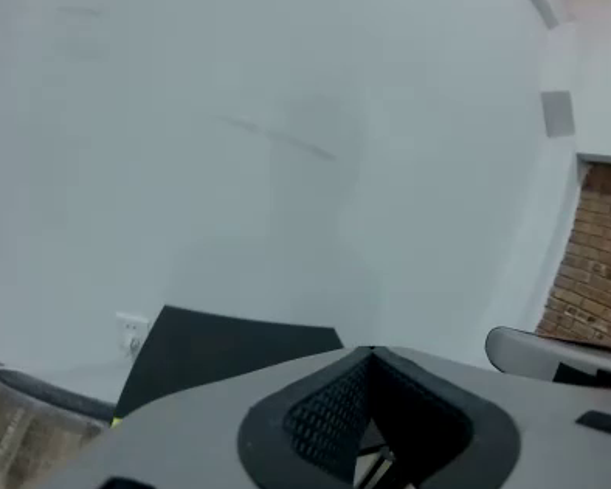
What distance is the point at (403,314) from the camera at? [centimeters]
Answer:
70.0 centimeters.
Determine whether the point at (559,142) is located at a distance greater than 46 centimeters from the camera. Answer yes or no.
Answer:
Yes.
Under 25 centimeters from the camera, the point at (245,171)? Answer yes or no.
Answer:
No.
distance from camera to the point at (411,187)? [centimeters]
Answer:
57.4 centimeters.
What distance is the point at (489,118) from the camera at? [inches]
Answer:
22.2 inches.
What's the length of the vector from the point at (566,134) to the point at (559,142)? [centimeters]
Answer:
5.5 centimeters.
